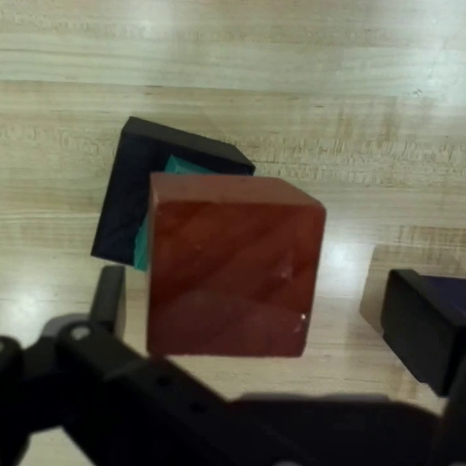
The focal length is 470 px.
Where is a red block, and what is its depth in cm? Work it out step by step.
Pixel: (235, 225)
Edges: (149, 264), (317, 266)
Span in the image = sqrt((317 - 149)^2 + (266 - 264)^2) = 168 px
Real span ≈ 4.9 cm
Depth = focal length * real span / span in the image = 470 * 4.9 / 168 = 13.7 cm
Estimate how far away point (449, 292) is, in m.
0.291
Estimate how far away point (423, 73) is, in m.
0.275
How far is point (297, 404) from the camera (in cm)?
9.3
